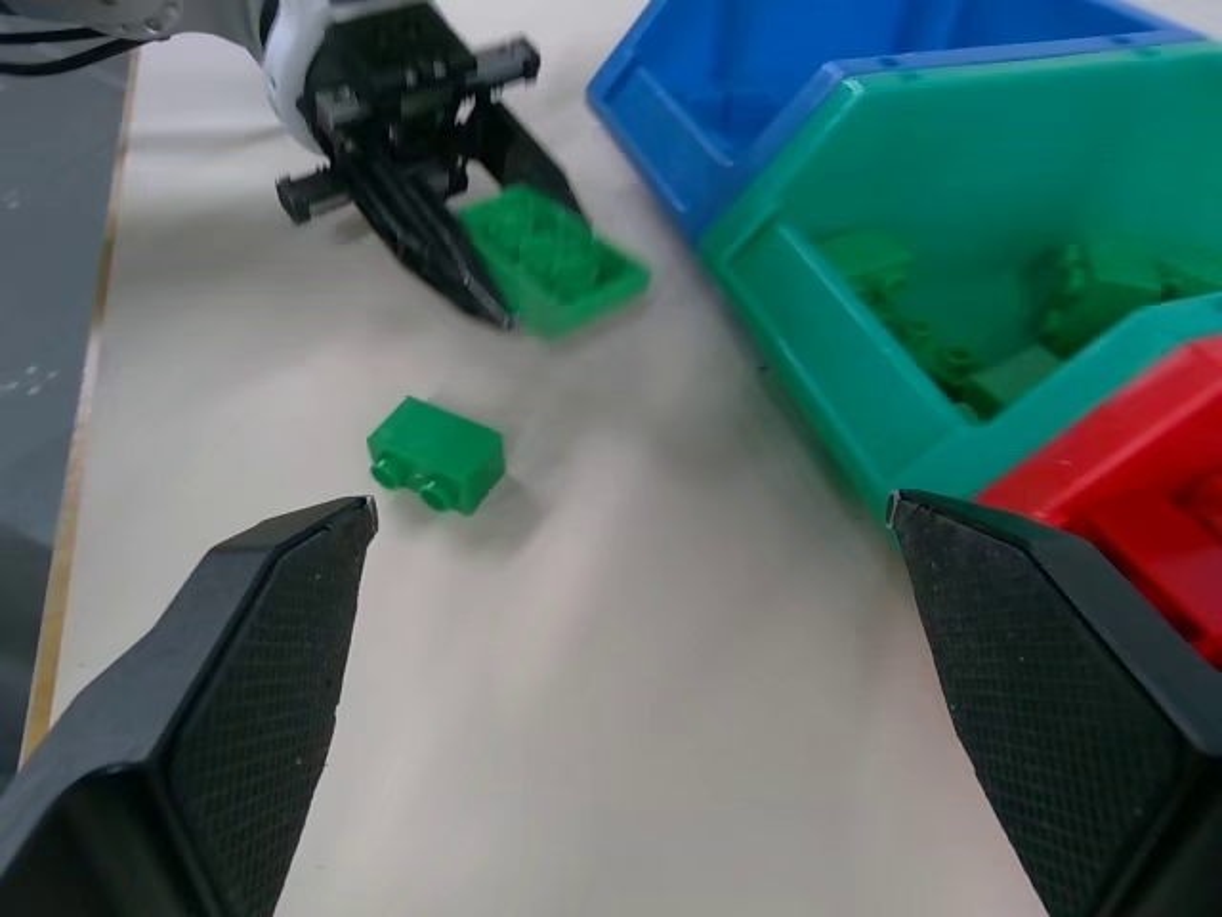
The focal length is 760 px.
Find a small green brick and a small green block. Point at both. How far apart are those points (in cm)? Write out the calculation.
Small green brick: pixel (1003, 383), depth ≈ 21.8 cm
Small green block: pixel (434, 453), depth ≈ 19.9 cm
Offset in the image plane ≈ 16.2 cm
Depth offset = 21.8 − 19.9 = 1.9 cm
Total distance = √(offset in the image plane² + depth offset²) = √(16.2² + 1.9²) = 16.3 cm
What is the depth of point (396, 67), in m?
0.222
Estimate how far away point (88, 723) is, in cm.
5.7
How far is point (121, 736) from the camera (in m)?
0.055
